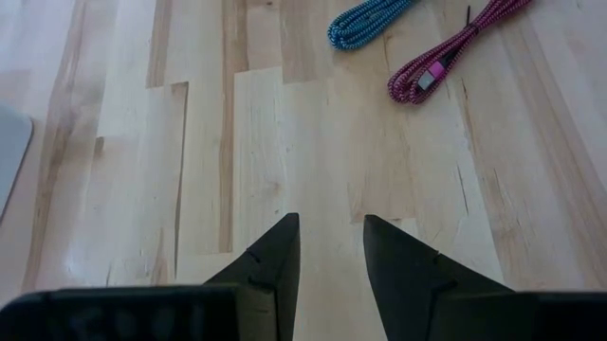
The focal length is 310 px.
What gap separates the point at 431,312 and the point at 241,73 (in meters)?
0.257

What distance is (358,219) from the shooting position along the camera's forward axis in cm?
21.7

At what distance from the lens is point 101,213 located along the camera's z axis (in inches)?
9.88

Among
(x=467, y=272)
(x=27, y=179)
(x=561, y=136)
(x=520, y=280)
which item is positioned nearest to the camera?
(x=467, y=272)

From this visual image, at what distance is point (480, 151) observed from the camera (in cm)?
21.9

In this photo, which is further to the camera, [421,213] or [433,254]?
[421,213]

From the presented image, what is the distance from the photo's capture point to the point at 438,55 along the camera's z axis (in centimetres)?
23.3

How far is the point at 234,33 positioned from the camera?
0.289 meters

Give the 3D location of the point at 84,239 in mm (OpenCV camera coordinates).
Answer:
(-179, 53, 246)

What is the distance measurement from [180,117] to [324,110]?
127mm

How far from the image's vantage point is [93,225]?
0.249m

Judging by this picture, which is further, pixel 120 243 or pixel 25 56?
pixel 25 56

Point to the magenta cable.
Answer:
[455, 52]

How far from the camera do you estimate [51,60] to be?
31.8 cm

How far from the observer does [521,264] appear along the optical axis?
192 millimetres

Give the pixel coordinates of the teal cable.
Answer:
(365, 22)

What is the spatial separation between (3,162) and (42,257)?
0.093 m

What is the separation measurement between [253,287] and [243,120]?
0.702 ft

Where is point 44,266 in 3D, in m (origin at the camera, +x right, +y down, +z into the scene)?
(-0.211, 0.075, 0.244)
